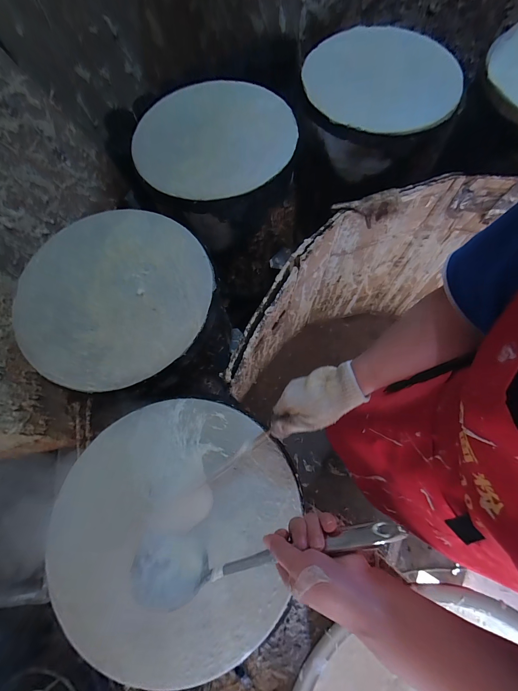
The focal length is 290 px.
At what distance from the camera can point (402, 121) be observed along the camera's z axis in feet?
3.51

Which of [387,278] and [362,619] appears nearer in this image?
[362,619]

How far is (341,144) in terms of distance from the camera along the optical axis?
754 millimetres

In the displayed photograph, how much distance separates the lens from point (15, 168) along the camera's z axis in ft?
3.26

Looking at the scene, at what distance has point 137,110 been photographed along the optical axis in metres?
1.03

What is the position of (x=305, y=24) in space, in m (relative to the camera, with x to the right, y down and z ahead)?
(0.174, -1.166, 1.127)

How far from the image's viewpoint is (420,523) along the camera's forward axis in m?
0.47

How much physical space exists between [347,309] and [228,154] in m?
0.89

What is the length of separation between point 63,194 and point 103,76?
52.2 cm

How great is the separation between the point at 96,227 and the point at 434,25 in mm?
1406

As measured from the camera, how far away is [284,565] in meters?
0.27

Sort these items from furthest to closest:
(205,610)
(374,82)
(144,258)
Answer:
(374,82) > (144,258) > (205,610)

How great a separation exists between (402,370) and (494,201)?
0.75 m

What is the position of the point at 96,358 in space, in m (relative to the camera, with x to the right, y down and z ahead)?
(-0.291, 0.026, 0.539)

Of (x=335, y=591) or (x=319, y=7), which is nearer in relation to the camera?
(x=335, y=591)

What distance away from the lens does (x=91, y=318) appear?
1.803 ft

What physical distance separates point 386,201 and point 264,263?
375 millimetres

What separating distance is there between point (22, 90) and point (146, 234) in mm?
788

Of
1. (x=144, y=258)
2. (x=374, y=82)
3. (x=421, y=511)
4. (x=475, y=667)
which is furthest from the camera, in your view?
(x=374, y=82)

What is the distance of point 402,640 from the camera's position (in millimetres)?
212

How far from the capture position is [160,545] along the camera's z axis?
397 mm

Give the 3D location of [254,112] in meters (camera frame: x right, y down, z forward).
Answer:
(-0.008, -0.570, 0.754)

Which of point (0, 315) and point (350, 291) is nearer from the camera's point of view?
point (0, 315)
